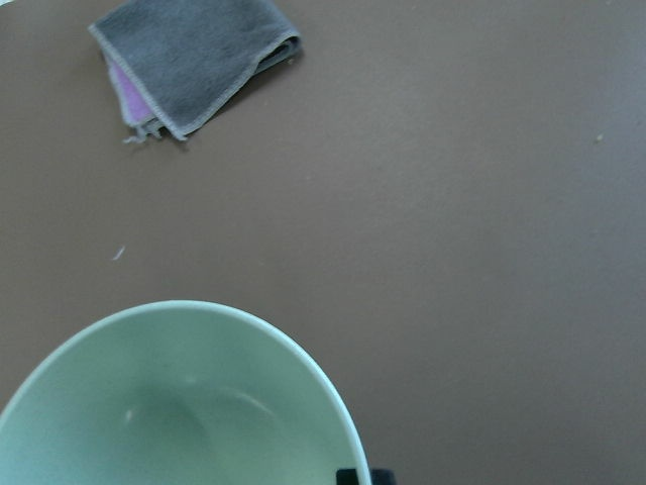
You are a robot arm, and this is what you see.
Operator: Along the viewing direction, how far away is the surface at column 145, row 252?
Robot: about 28.3 cm
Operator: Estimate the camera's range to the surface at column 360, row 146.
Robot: about 27.8 cm
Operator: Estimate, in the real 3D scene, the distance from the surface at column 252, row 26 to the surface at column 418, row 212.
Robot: about 17.4 cm
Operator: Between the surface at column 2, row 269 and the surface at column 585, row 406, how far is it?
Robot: about 34.2 cm
